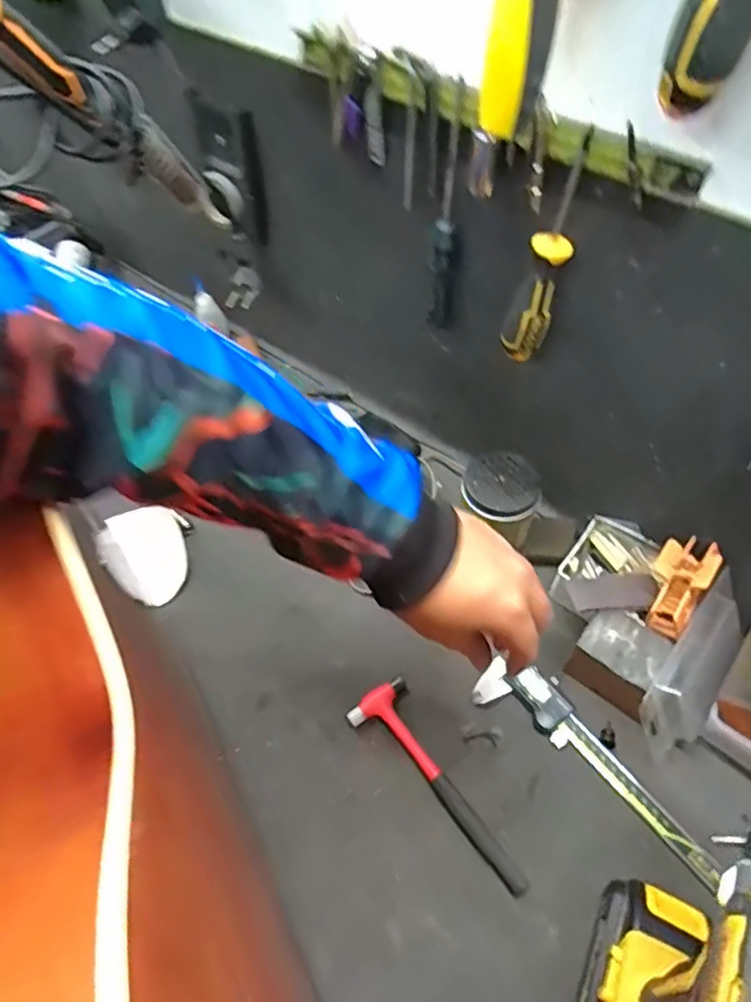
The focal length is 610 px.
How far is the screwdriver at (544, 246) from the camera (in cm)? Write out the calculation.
Opposite edges: (590, 126), (515, 362)
Real size across the view ≈ 16.9 cm
Size in pixels = √((590 - 515)² + (362 - 126)²) = 248 px
Distance from the camera = focal length · real size / size in pixels = 610 · 16.9 / 248 = 41.6 cm
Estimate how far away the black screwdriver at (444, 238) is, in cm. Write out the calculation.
Opposite edges: (452, 121), (441, 331)
Real size across the view ≈ 16.4 cm
Size in pixels = √((452 - 441)² + (331 - 121)²) = 210 px
Distance from the camera = focal length · real size / size in pixels = 610 · 16.4 / 210 = 47.6 cm
